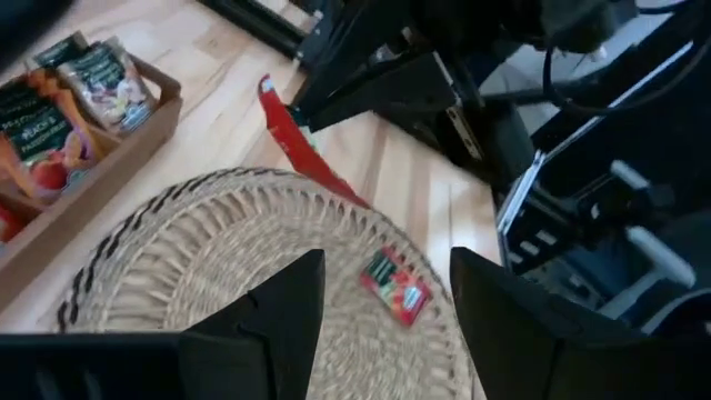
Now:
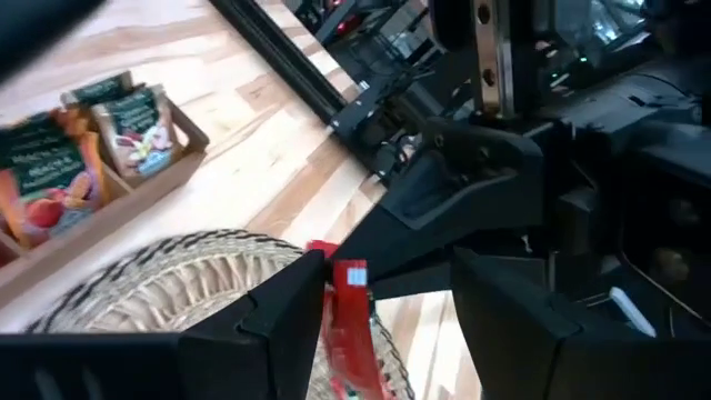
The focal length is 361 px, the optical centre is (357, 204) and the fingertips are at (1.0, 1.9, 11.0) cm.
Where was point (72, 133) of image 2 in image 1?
[47, 94]
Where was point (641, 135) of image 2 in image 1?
out of view
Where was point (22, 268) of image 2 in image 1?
[46, 223]
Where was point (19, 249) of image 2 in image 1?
[37, 205]
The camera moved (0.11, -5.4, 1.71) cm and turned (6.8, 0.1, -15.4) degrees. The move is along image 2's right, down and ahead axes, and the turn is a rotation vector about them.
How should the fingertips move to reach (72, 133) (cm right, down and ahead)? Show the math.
In image 1: (47, 94)
Lens distortion: small
Without the rotation = (47, 94) rotated by (-6.8, -0.1, 15.4) degrees = (92, 64)
Shift in y = 64 − 133 = -69 px
Pixels from centre = 64 − 204 = -140 px
Depth = (focal length × move down − pixels from centre × move ahead) / shift = (361 × (-5.4) − (-140) × 1.71) / (-69) = (-1949.4 − (-239.4)) / (-69) = -1710 / (-69) = 24.8 cm
Right of the camera ≈ -19.9 cm
Down from the camera ≈ -4.9 cm
From the fingertips = (right, down, depth) − fingertips = (-19.9, -4.9, 24.8) − (1.0, 1.9, 11.0) = (-20.9, -6.8, 13.8) cm
Would the fingertips close on that exact spot? no
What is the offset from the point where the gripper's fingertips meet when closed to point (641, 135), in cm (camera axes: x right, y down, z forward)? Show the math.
In image 1: out of view, so can't triangulate
Depth ≈ 13.1 cm
Right of the camera = (x − centre x) × depth / focal length = (641 − 357) × 13.1 / 361 = 10.3 cm
Down from the camera = (y − centre y) × depth / focal length = (135 − 204) × 13.1 / 361 = -2.5 cm
From the fingertips = (right, down, depth) − fingertips = (10.3, -2.5, 13.1) − (1.0, 1.9, 11.0) = (9.3, -4.4, 2.1) cm
Would the fingertips close on that exact spot? no
